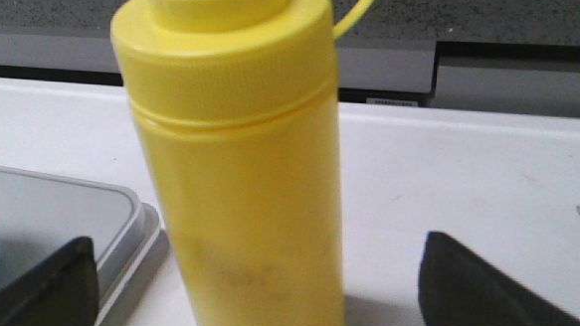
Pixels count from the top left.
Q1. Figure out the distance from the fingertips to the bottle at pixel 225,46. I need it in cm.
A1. I'd put it at 5.4 cm.

